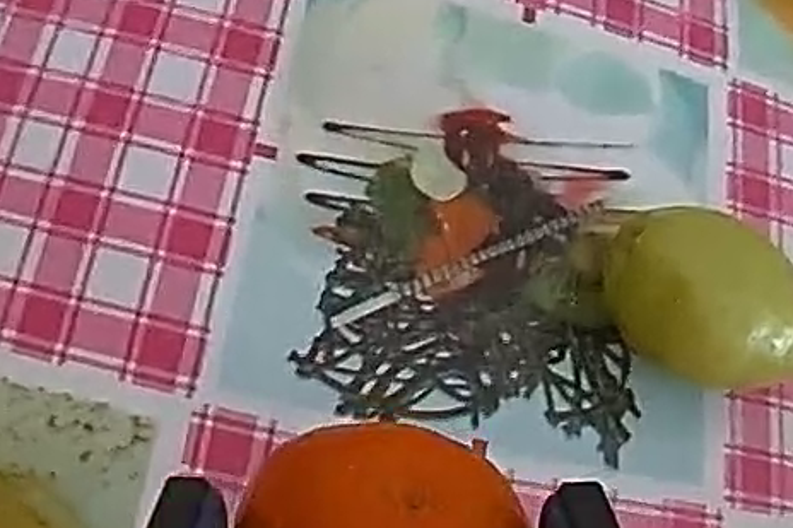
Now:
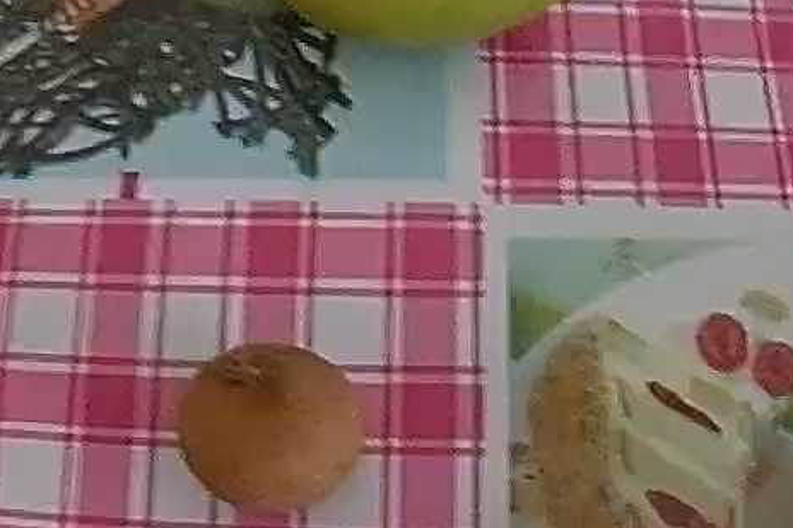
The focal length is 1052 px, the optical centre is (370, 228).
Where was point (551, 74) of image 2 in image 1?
[768, 414]
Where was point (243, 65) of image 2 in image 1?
[565, 366]
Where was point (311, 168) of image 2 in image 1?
[614, 462]
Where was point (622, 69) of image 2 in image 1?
out of view
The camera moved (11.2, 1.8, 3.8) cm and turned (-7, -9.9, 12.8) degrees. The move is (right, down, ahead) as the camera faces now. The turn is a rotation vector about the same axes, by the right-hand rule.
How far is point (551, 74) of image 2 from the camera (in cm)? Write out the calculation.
Same point in image 1: (768, 414)
Lens distortion: too large to triangulate
Depth: about 19.2 cm
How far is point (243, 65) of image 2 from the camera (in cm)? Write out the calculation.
Same point in image 1: (565, 366)
Lens distortion: small
Corrected for the turn = (565, 366) rotated by (7, 9.9, -12.8) degrees = (771, 172)
Disparity in x = 771 - 243 = 528 px
Pixels from centre = 771 - 370 = 401 px
Depth = (focal length * move right - pixels from centre * move ahead) / disparity = (1052 * 11.2 - 401 * 3.8) / 528 = (11782.4 - 1523.8) / 528 = 10258.6 / 528 = 19.4 cm
